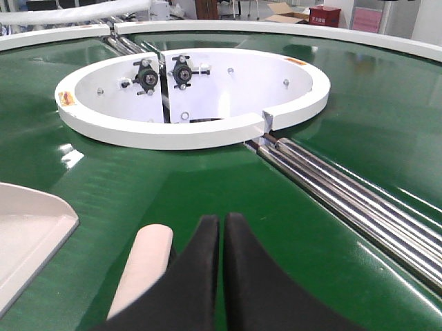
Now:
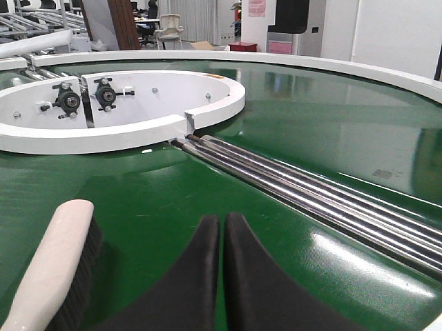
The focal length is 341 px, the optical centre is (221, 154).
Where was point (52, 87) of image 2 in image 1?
[133, 64]
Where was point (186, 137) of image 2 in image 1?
[261, 136]
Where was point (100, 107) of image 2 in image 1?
[176, 85]
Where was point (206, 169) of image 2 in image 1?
[282, 184]
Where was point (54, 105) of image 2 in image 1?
[133, 81]
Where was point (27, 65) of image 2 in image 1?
[110, 33]
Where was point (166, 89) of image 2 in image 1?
[242, 71]
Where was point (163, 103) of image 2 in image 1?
[237, 85]
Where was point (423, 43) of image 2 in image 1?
out of view
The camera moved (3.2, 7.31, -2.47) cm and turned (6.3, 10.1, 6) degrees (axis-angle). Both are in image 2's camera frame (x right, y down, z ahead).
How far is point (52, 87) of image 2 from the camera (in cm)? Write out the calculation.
Match in image 1: (133, 64)
Lens distortion: small
Corrected for the turn = (133, 64) rotated by (-6.3, -10.1, -6) degrees = (60, 112)
Disparity in y = 112 - 87 = 25 px
Pixels from centre = 112 - 154 = -42 px
Depth = (focal length * move down - pixels from centre * move ahead) / disparity = (341 * 7.31 - (-42) * (-2.47)) / 25 = (2492.71 - 103.74) / 25 = 2388.97 / 25 = 95.6 cm
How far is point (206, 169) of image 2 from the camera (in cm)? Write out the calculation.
Match in image 1: (282, 184)
Lens distortion: small
Corrected for the turn = (282, 184) rotated by (-6.3, -10.1, -6) degrees = (226, 218)
Disparity in y = 218 - 169 = 49 px
Pixels from centre = 218 - 154 = 64 px
Depth = (focal length * move down - pixels from centre * move ahead) / disparity = (341 * 7.31 - 64 * (-2.47)) / 49 = (2492.71 - (-158.08)) / 49 = 2650.79 / 49 = 54.1 cm
